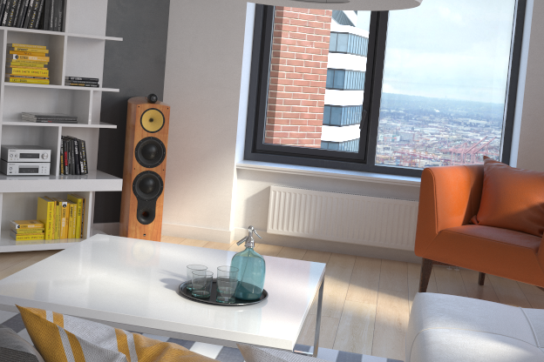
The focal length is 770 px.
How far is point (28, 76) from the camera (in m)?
5.112
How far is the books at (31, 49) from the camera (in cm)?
512.9
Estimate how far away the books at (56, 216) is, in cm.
521.7
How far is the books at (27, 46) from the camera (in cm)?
514.1
